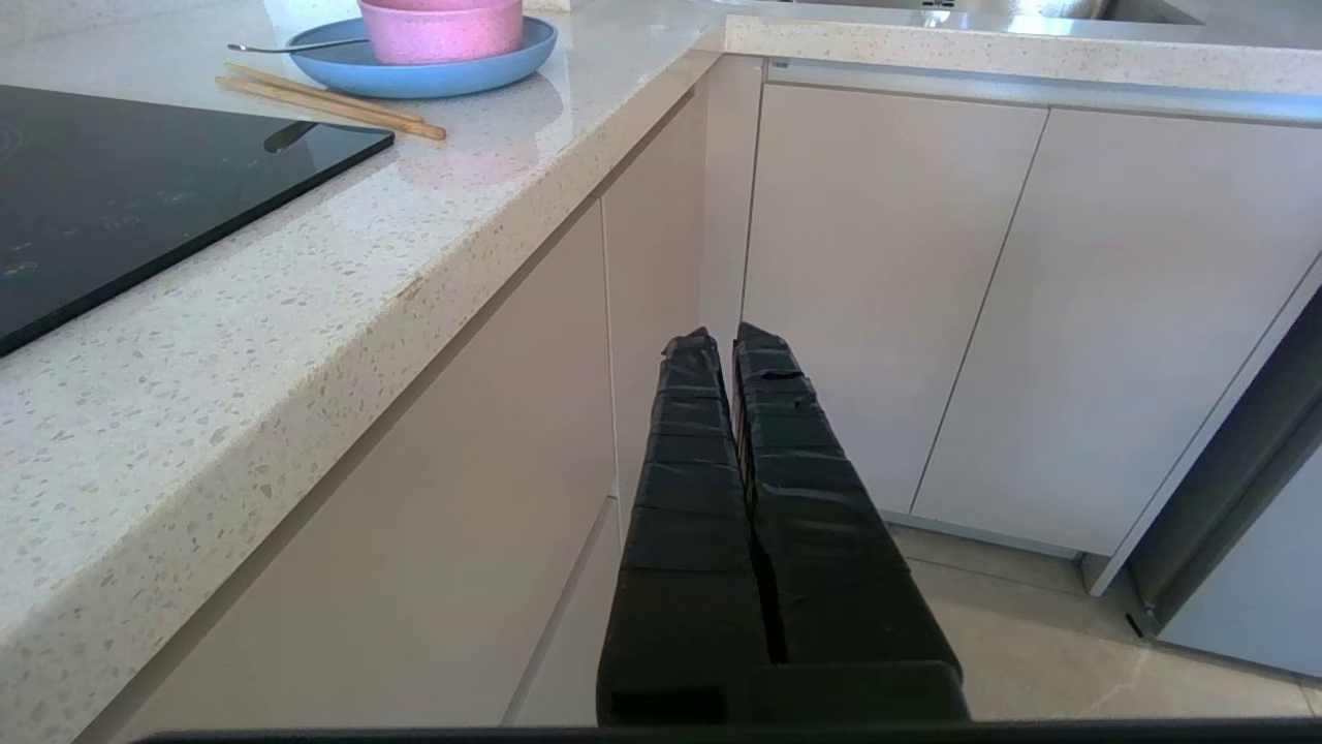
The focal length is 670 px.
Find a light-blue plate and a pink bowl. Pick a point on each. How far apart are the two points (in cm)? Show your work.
Light-blue plate: at (346, 68), depth ≈ 42.7 cm
Pink bowl: at (425, 32), depth ≈ 42.9 cm
Offset in the image plane ≈ 5.5 cm
Depth offset = 42.9 − 42.7 = 0.2 cm
Straight-line distance = √(offset in the image plane² + depth offset²) = √(5.5² + 0.2²) = 5.5 cm
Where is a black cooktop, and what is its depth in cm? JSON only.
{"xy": [135, 179], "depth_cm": 32.1}
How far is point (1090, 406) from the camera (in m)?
0.885
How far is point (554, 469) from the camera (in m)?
0.511
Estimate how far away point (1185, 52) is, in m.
0.623
